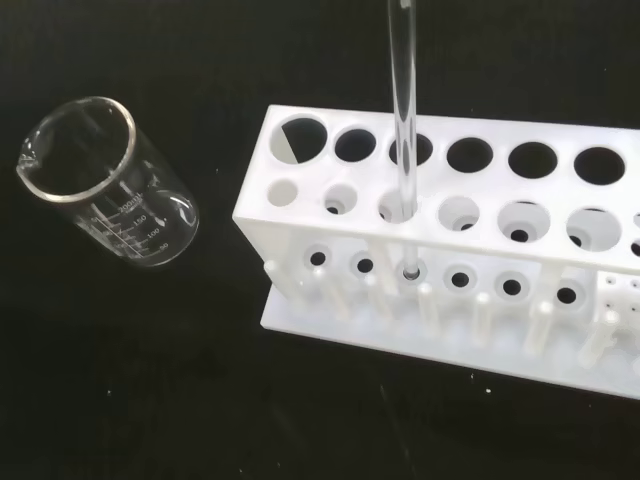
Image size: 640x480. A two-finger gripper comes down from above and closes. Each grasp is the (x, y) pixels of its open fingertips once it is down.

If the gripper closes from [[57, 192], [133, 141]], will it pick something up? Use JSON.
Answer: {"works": false, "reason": "too_narrow"}

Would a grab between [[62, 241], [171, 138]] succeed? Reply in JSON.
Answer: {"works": true}

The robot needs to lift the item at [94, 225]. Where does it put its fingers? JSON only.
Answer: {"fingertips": [[40, 225], [159, 124]]}

